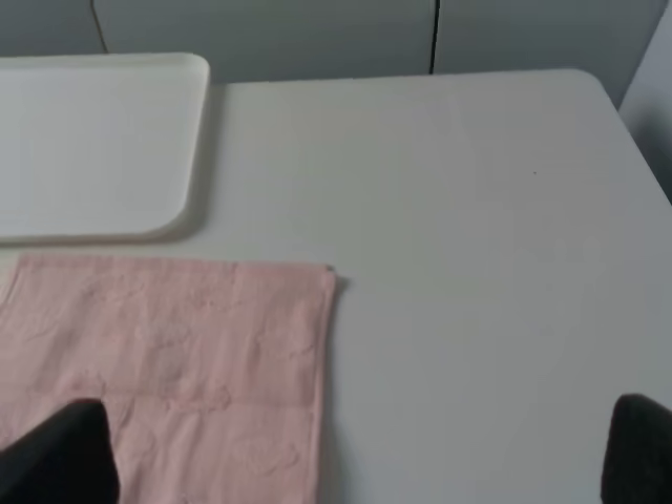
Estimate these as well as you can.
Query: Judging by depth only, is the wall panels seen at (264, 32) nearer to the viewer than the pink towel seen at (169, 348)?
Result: No
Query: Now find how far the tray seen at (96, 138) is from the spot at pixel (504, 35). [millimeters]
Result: ~440mm
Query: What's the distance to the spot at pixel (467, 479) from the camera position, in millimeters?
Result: Estimated at 377mm.
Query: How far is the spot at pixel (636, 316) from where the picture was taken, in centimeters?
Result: It's 45.2cm away.
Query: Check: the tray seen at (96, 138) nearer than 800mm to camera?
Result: Yes
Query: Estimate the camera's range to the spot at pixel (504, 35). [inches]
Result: It's about 27.7in away.
